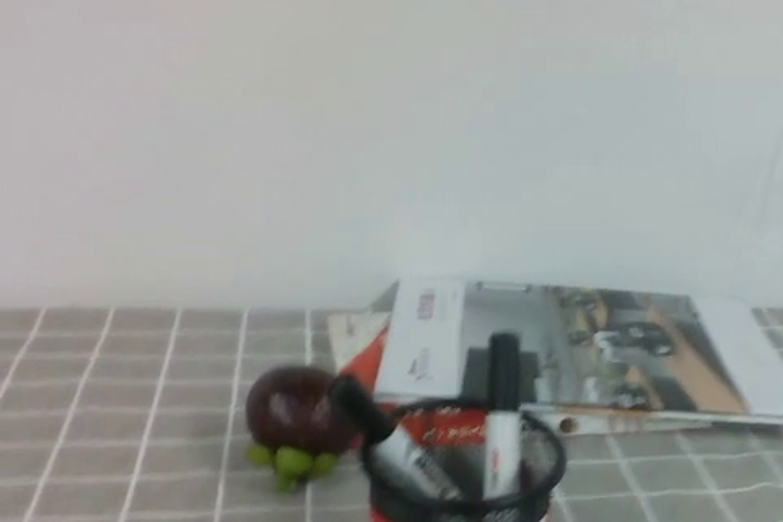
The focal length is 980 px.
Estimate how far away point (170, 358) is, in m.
0.696
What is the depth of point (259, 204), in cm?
74.0
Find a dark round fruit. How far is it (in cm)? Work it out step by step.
Location: (290, 412)
Opposite edges: (300, 366), (300, 449)
Apparent size = 449 - 366 = 83 px
True size ≈ 5.0 cm
Distance from the camera = focal length · true size / apparent size = 980 · 5.0 / 83 = 59.0 cm
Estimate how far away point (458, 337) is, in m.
0.702
